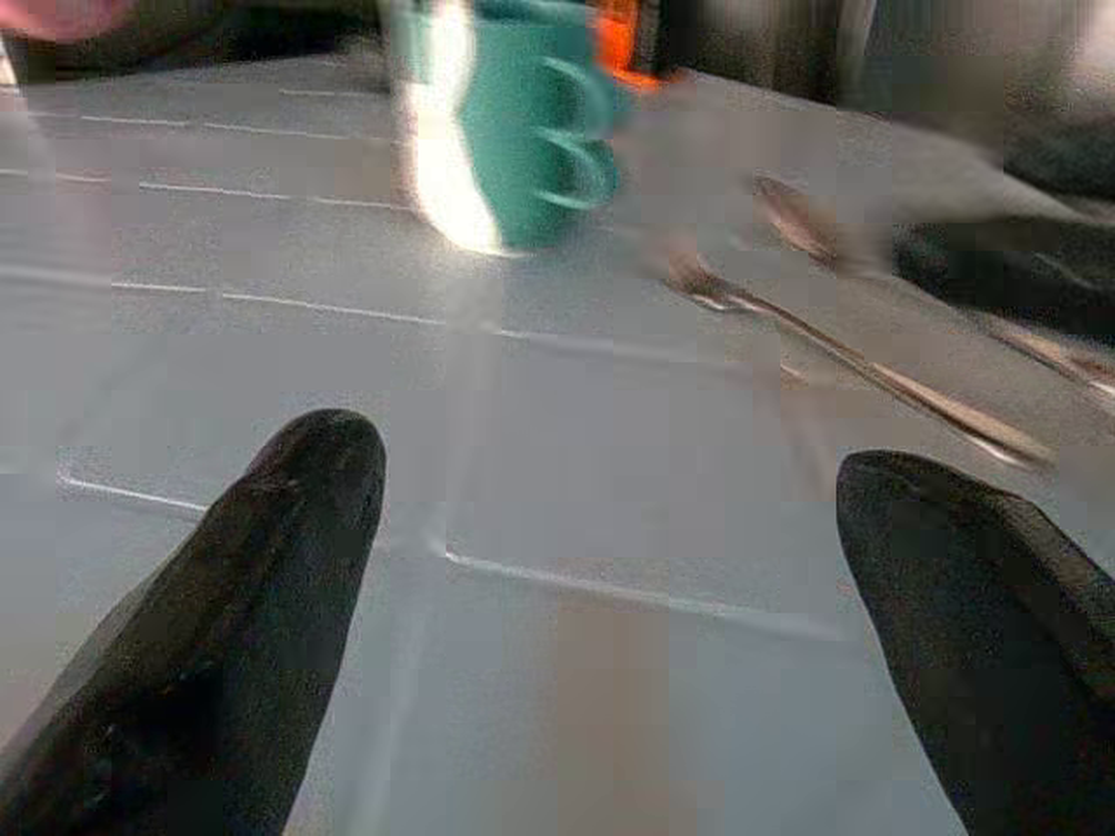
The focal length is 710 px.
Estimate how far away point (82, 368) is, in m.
0.243
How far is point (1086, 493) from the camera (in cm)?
20.6
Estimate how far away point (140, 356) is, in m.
0.250
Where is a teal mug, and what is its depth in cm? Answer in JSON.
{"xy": [513, 108], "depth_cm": 27.5}
